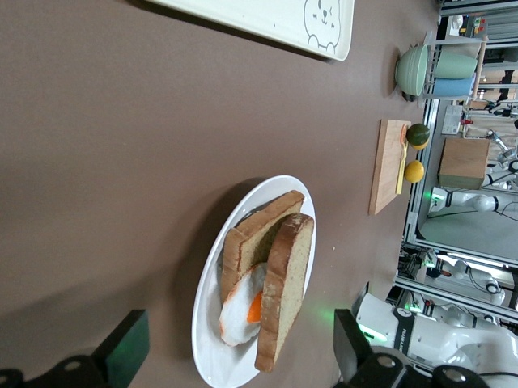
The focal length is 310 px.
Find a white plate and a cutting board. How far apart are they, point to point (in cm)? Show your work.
White plate: at (225, 367), depth ≈ 30.6 cm
Cutting board: at (389, 143), depth ≈ 78.4 cm
Gap in the image plane ≈ 46.8 cm
Depth gap = 78.4 - 30.6 = 47.8 cm
Total distance = √(gap in the image plane² + depth gap²) = √(46.8² + 47.8²) = 66.9 cm
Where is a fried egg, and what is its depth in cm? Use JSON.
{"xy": [239, 318], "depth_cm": 29.5}
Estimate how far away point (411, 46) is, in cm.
87.0
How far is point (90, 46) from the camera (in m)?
0.171
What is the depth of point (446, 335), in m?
0.761
